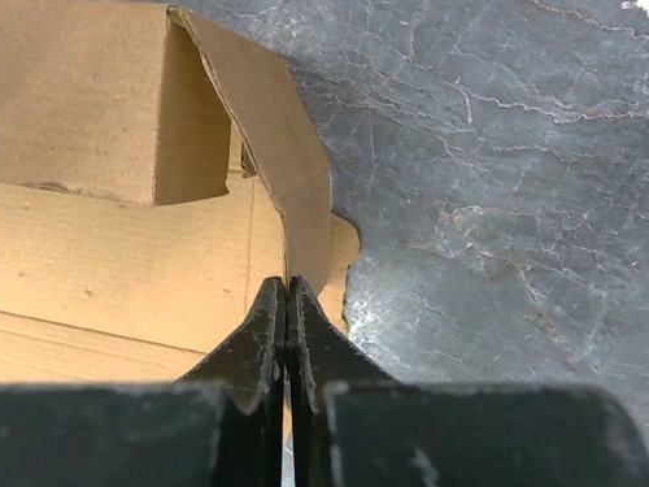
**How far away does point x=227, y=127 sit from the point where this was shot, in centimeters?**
Estimated at 16.5 cm.

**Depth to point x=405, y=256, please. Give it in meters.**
0.215 m or so.

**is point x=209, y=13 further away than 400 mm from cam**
nope

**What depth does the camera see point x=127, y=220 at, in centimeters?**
Depth: 23.3 cm.

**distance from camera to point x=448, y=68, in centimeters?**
About 19.2 cm from the camera.

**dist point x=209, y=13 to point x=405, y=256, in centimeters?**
Just about 12.9 cm.

